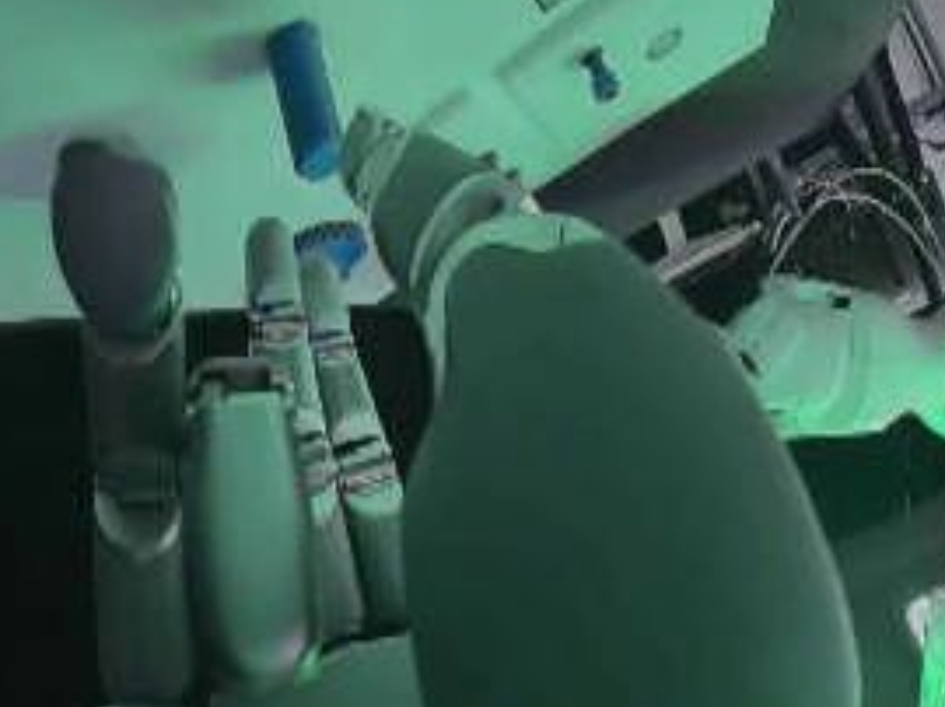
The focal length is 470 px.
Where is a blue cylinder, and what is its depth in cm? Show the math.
Pixel: (295, 50)
Edge pixels: (289, 26), (322, 177)
Apparent span = √((322 − 289)² + (177 − 26)²) = 155 px
True span ≈ 4.2 cm
Depth = focal length × true span / apparent span = 470 × 4.2 / 155 = 12.7 cm
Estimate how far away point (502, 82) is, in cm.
20.7
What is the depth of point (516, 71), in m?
0.200
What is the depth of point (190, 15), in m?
0.108
